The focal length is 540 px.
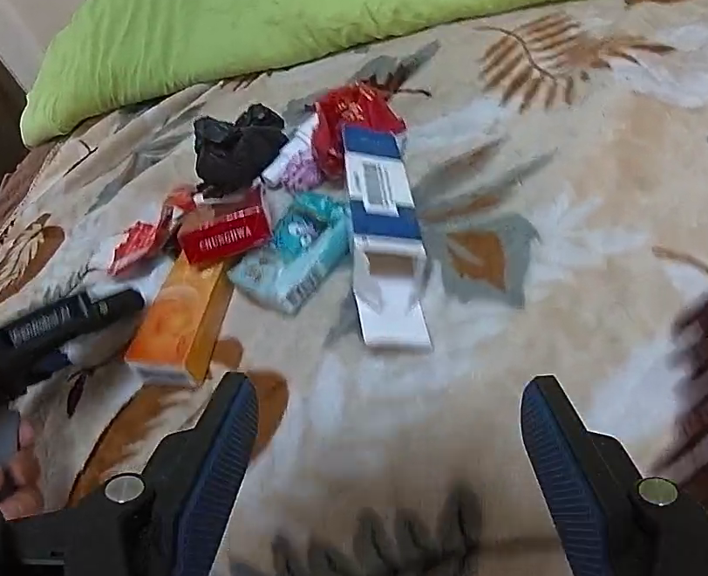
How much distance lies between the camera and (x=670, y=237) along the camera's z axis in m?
0.22

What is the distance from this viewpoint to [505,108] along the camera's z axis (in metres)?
0.34

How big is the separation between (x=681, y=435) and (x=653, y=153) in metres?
0.16

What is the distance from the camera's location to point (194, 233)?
1.022 ft

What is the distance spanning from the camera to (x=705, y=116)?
0.846 feet

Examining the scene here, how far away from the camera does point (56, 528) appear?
6.9 centimetres

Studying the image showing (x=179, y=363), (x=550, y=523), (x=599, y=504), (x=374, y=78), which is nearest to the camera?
(x=599, y=504)

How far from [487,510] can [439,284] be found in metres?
0.12

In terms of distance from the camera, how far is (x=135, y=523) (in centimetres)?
7.4

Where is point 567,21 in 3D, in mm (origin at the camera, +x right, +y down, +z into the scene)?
(176, -220, 380)

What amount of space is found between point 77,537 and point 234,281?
0.26 meters

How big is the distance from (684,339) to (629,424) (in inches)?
1.75

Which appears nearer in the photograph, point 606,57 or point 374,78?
point 606,57

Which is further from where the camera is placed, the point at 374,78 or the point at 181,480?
the point at 374,78

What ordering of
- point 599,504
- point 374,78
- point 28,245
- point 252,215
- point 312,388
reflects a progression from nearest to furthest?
point 599,504
point 312,388
point 252,215
point 374,78
point 28,245

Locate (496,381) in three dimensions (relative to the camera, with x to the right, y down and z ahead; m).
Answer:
(0.060, 0.040, 0.220)

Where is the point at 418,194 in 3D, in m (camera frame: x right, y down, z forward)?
(0.039, -0.057, 0.322)

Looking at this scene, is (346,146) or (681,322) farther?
(346,146)

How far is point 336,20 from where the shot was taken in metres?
0.48

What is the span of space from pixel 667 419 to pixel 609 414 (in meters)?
0.02

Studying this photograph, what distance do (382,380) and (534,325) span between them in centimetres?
7.5

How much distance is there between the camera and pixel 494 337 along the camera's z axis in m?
0.23

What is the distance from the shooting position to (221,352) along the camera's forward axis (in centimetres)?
30.8
